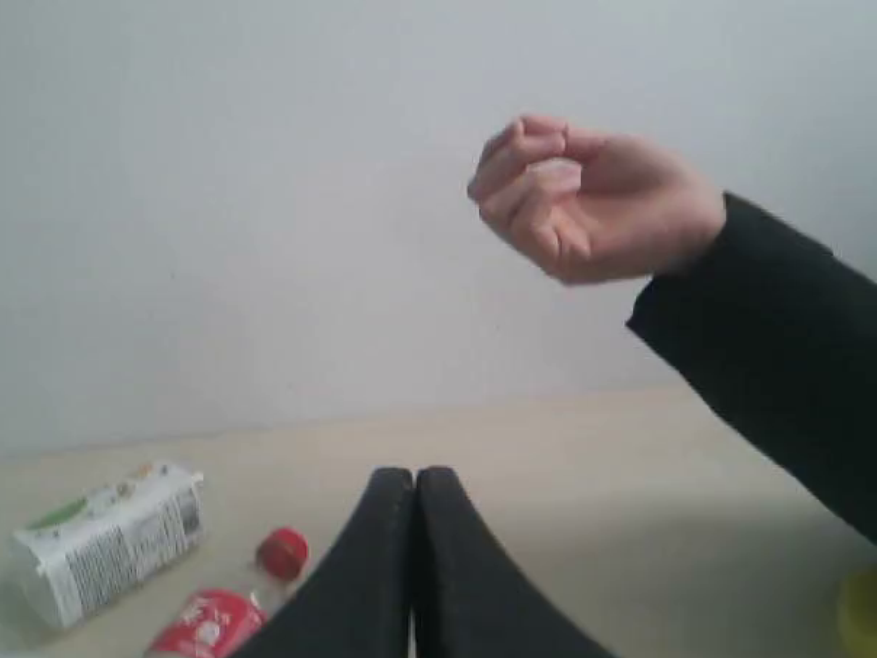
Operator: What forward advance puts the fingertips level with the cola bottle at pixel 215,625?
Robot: Roughly 19.4 centimetres.
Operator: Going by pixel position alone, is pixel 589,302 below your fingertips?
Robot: Nope.
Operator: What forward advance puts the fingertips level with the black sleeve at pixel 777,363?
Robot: Roughly 20.9 centimetres.
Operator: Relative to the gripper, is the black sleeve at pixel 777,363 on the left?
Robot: Nope.
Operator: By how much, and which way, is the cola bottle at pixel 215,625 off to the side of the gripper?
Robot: Best guess: 9.9 centimetres left.
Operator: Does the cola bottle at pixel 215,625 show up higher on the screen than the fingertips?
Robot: Nope.
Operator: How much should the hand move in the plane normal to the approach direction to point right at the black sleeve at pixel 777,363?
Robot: Shift 17.4 centimetres right and 6.4 centimetres down.
